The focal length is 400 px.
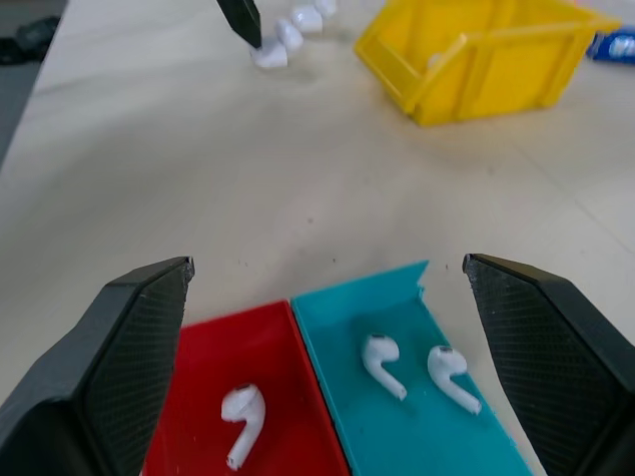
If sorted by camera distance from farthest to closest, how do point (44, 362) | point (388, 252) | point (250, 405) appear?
point (388, 252) > point (250, 405) > point (44, 362)

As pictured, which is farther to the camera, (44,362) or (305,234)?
(305,234)

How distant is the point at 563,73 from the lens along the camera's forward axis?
348 millimetres

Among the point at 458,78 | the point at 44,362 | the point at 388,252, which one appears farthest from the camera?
the point at 458,78

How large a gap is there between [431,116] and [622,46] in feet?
0.96

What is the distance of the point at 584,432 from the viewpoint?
6.3cm

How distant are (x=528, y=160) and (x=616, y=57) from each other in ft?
0.82

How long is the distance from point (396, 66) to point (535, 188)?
0.15 metres

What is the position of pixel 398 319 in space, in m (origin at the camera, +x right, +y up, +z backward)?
(0.042, -0.042, -0.209)

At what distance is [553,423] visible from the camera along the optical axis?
7.0cm

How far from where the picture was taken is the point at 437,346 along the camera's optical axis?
19.9 cm

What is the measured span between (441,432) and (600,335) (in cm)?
12.7

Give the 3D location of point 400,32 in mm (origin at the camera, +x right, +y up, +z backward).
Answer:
(82, 204, -393)

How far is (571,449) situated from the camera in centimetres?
6.5

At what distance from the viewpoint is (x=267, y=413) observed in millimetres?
174

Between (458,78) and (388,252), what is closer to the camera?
(388,252)

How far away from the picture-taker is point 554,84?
0.35 metres

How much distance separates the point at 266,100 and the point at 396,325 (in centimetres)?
25.8

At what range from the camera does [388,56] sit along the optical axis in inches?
13.87

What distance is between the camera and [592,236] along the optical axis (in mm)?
269

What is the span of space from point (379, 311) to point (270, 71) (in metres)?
0.31

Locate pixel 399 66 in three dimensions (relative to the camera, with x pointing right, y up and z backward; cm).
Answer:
(6.9, 14.6, -33.7)

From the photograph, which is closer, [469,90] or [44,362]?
[44,362]
